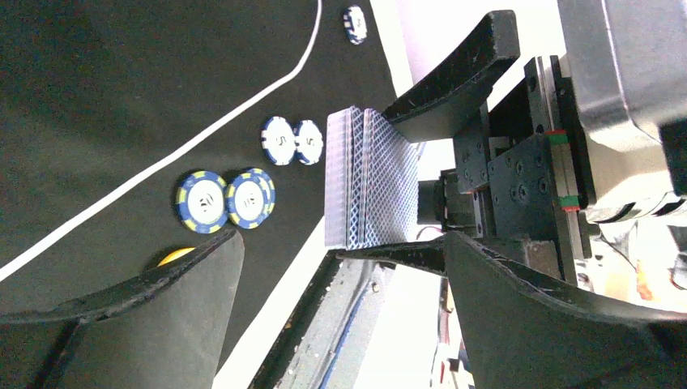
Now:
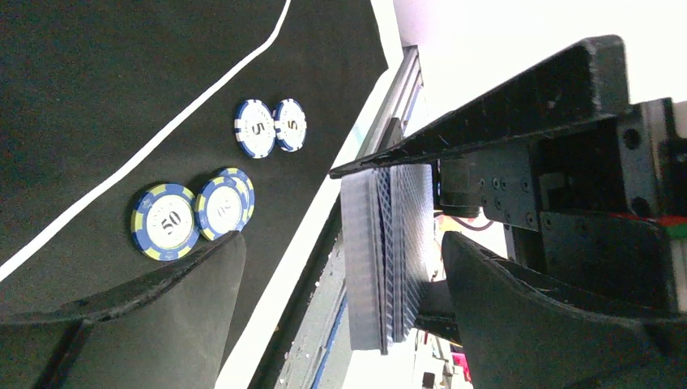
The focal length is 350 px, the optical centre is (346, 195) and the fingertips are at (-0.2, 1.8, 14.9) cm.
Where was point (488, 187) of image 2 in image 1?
[460, 164]
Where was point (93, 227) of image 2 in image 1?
[149, 194]
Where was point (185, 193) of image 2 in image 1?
[219, 181]
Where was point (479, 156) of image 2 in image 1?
[454, 140]
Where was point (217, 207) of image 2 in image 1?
[243, 197]
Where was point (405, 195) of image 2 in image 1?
[378, 152]
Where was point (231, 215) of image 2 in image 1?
[254, 207]
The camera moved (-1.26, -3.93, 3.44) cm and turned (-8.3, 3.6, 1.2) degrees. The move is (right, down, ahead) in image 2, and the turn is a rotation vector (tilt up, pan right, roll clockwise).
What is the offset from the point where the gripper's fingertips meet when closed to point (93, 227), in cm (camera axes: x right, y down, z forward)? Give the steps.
Match in image 1: (149, 194)
Lens distortion: small
With the camera's turn undone = (149, 194) rotated by (8.3, -3.6, -1.2) degrees = (116, 146)
Disparity in y = 146 - 227 = -81 px
Pixels from centre = 146 - 195 = -49 px
Depth = (focal length × move down - pixels from centre × move ahead) / disparity = (350 × (-3.93) - (-49) × 3.44) / (-81) = (-1375.5 - (-168.56)) / (-81) = -1206.94 / (-81) = 14.9 cm
Right of the camera = (x - centre x) × depth / focal length = (93 - 346) × 14.9 / 350 = -10.8 cm
Down from the camera = (y - centre y) × depth / focal length = (227 - 195) × 14.9 / 350 = 1.4 cm
From the fingertips = (right, down, depth) - fingertips = (-10.8, 1.4, 14.9) - (-0.2, 1.8, 14.9) = (-10.6, -0.4, 0.0) cm
If I closed now, would that point be between the fingertips? no
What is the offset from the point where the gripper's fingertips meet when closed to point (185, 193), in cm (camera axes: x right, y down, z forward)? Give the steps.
Match in image 1: (219, 181)
Lens distortion: small
With the camera's turn undone = (219, 181) rotated by (8.3, -3.6, -1.2) degrees = (190, 132)
Disparity in y = 132 - 193 = -61 px
Pixels from centre = 132 - 195 = -63 px
Depth = (focal length × move down - pixels from centre × move ahead) / disparity = (350 × (-3.93) - (-63) × 3.44) / (-61) = (-1375.5 - (-216.72)) / (-61) = -1158.78 / (-61) = 19.0 cm
Right of the camera = (x - centre x) × depth / focal length = (185 - 346) × 19.0 / 350 = -8.7 cm
Down from the camera = (y - centre y) × depth / focal length = (193 - 195) × 19.0 / 350 = -0.1 cm
From the fingertips = (right, down, depth) - fingertips = (-8.7, -0.1, 19.0) - (-0.2, 1.8, 14.9) = (-8.5, -1.9, 4.1) cm
If I closed now, would that point be between the fingertips? no
